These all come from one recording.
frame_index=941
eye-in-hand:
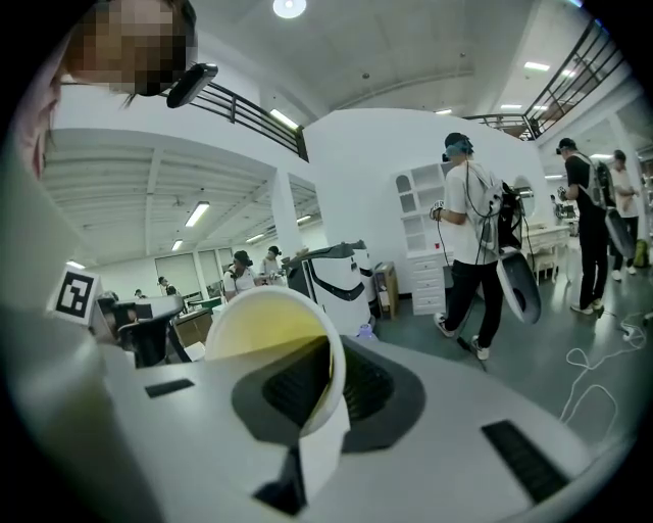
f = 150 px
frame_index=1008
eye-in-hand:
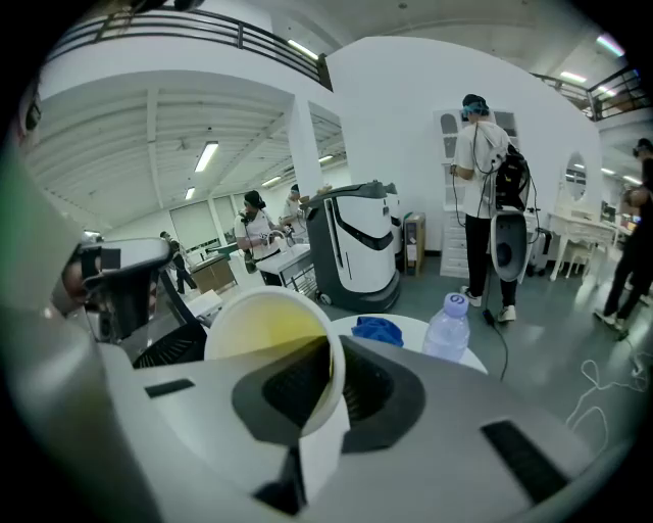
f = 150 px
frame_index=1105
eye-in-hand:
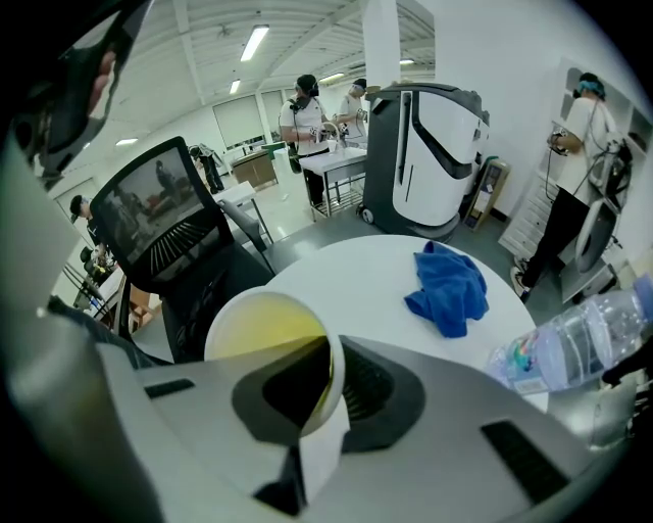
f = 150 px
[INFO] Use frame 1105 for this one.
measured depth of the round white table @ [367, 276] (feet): 0.8
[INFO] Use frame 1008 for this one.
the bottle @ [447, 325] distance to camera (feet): 0.5
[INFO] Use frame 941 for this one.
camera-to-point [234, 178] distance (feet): 6.9
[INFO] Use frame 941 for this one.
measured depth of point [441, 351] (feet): 3.3
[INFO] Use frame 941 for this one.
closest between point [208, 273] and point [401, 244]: point [401, 244]
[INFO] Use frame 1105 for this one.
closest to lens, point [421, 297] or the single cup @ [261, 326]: single cup @ [261, 326]
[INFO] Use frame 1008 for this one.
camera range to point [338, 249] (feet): 3.8
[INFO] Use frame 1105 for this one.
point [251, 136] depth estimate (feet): 13.7
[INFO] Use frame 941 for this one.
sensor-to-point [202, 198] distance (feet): 7.4
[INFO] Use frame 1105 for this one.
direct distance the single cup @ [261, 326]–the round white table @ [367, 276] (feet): 0.5
